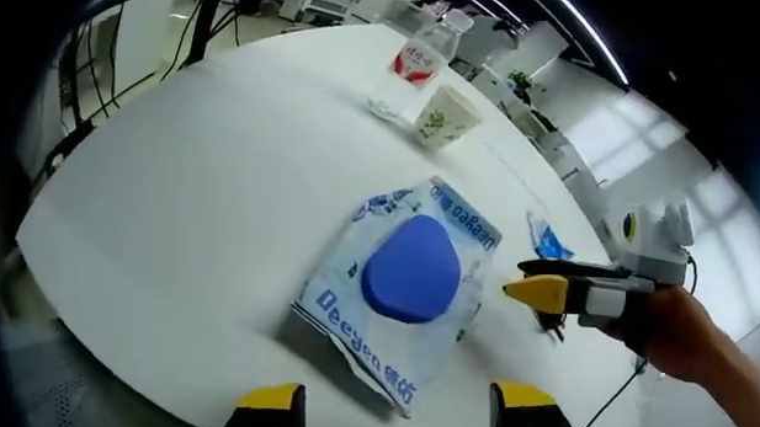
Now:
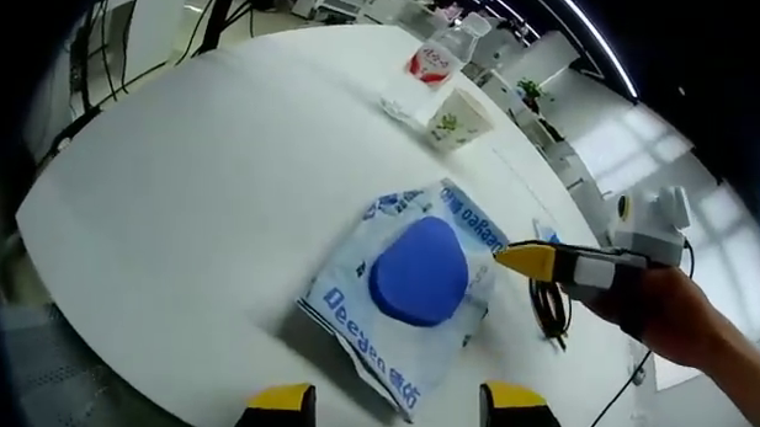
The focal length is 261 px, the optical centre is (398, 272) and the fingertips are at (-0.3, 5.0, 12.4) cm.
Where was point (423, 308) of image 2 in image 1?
[416, 305]
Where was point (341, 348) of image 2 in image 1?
[336, 348]
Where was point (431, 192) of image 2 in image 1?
[421, 191]
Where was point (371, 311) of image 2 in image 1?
[364, 311]
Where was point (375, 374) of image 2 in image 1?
[370, 372]
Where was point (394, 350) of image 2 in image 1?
[388, 347]
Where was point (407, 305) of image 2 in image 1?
[399, 303]
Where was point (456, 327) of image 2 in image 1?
[450, 323]
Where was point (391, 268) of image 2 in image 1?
[382, 268]
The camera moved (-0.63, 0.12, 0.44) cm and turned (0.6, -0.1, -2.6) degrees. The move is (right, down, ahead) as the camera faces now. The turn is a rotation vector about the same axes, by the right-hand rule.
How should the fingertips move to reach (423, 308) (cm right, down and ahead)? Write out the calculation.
Same point in image 1: (416, 305)
Lens distortion: small
Without the rotation = (416, 305) rotated by (-0.6, 0.1, 2.6) degrees = (415, 309)
Parallax in x = 415 - 423 = -8 px, too small to triangulate
Depth by eye ≈ 19.0 cm
Right of the camera = (x - centre x) * depth / focal length = (423 - 398) * 19.0 / 261 = 1.8 cm
Down from the camera = (y - centre y) * depth / focal length = (308 - 272) * 19.0 / 261 = 2.6 cm
From the fingertips = (right, down, depth) - fingertips = (1.8, 2.6, 19.0) - (-0.3, 5.0, 12.4) = (2.1, -2.4, 6.6) cm
Would the fingertips close on that exact spot? no
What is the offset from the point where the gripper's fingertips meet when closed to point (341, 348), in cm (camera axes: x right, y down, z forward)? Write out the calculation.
Same point in image 1: (336, 348)
Lens distortion: small
Without the rotation = (336, 348) rotated by (-0.6, 0.1, 2.6) degrees = (333, 348)
Parallax in x = 333 - 341 = -8 px, too small to triangulate
Depth by eye ≈ 15.3 cm
Right of the camera ≈ -3.5 cm
Down from the camera ≈ 4.7 cm
From the fingertips = (right, down, depth) - fingertips = (-3.5, 4.7, 15.3) - (-0.3, 5.0, 12.4) = (-3.2, -0.3, 2.9) cm
Would the fingertips close on that exact spot? no
